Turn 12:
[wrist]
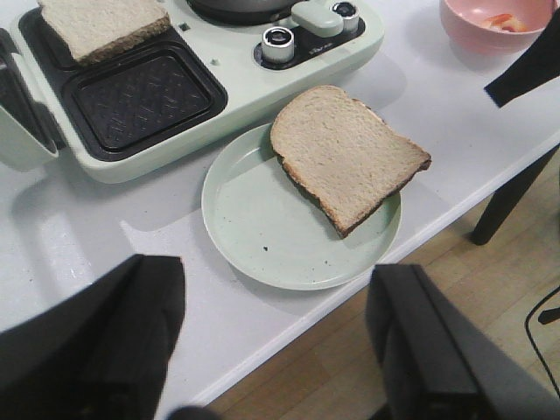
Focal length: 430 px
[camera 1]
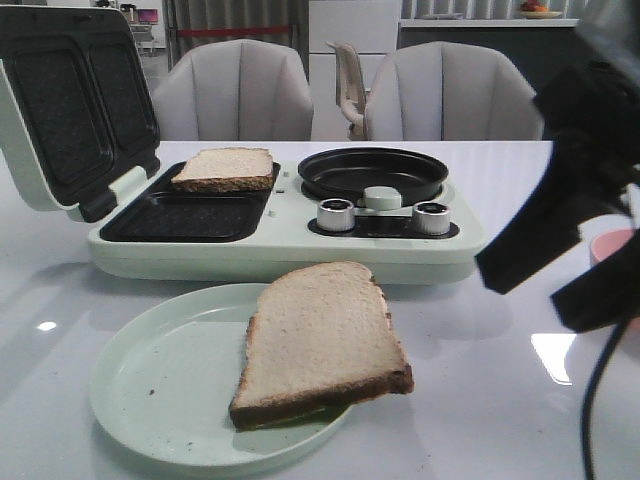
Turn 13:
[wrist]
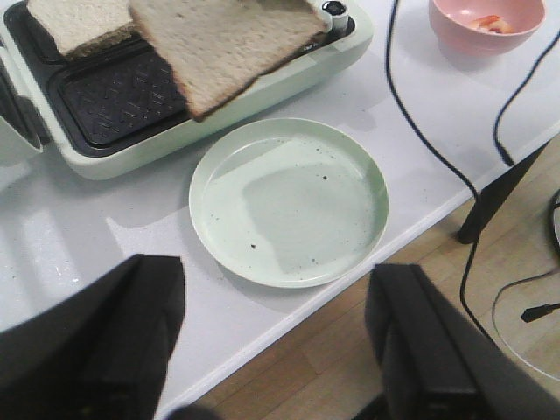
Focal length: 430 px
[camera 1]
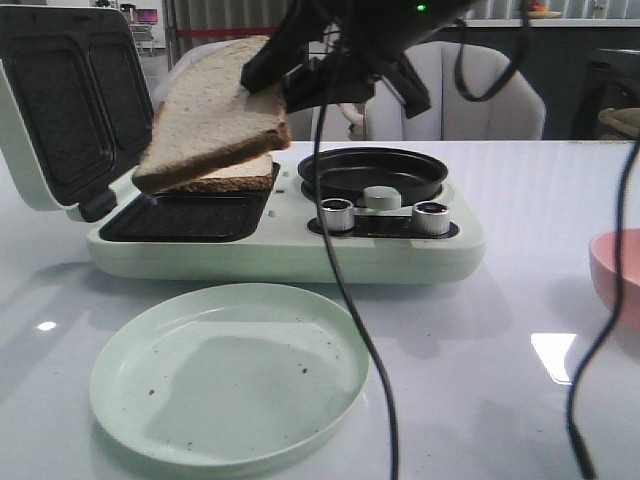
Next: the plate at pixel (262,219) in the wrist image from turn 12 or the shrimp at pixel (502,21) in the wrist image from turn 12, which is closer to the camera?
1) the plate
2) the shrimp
1)
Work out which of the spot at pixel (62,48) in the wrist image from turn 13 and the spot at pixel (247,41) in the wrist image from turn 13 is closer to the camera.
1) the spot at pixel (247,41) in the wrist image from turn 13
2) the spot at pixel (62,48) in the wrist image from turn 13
1)
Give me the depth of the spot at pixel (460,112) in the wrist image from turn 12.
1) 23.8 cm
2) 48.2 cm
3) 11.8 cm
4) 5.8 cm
2)
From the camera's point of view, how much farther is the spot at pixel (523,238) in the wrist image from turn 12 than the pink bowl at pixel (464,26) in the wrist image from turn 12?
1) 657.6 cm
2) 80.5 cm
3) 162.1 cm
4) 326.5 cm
2)
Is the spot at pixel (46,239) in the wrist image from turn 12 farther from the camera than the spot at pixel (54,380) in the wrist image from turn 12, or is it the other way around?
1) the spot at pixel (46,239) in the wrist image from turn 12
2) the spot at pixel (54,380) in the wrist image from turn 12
1)
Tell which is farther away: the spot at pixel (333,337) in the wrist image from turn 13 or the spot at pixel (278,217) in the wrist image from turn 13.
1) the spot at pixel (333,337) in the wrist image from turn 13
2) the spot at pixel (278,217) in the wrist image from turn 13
1)
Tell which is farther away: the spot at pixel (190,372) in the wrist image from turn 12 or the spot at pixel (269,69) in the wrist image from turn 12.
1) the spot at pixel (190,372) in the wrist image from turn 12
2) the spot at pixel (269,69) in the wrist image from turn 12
2)
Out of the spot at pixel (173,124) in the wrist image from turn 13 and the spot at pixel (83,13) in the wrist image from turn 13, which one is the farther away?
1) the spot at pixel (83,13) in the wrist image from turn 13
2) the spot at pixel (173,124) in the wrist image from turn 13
1)
